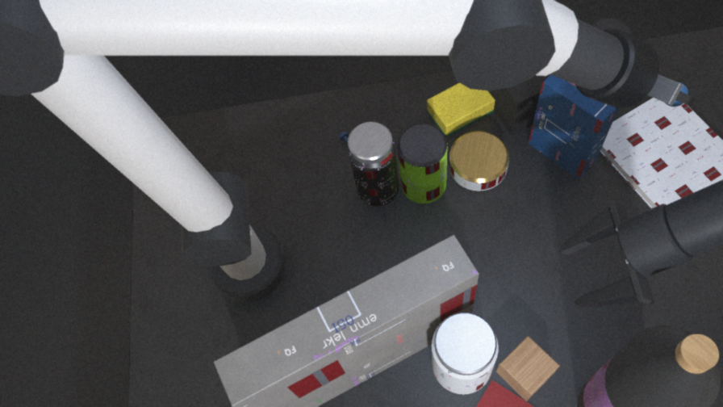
Question: For the log: distance between the bottle @ <657, 372> and the block @ <527, 368>? In cm, please.
Answer: 23.7 cm

Question: Estimate the distance between the camera and the box @ <570, 126>. In cm, please.
Answer: 90.9 cm

Question: What is the distance between the box @ <570, 126> and point <354, 154>, measured point to point? In cm, please.
Answer: 28.9 cm

